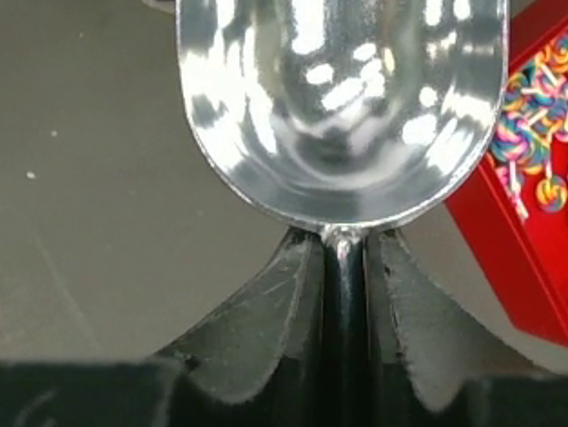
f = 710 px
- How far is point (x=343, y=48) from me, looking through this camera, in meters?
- Maybe 0.120 m.
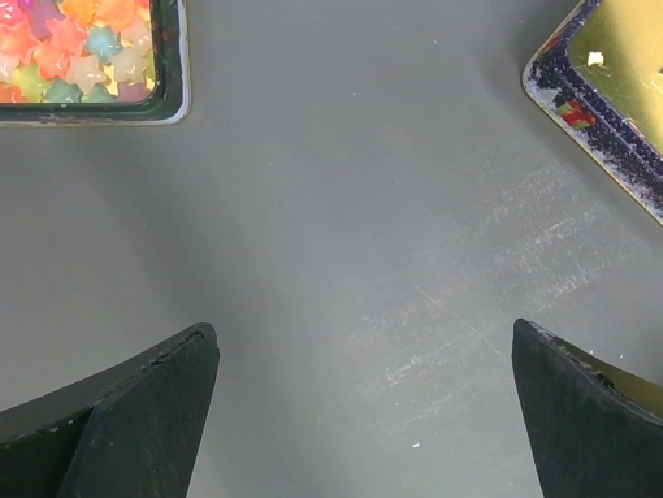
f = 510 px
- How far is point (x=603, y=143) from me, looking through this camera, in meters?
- Maybe 0.286 m.
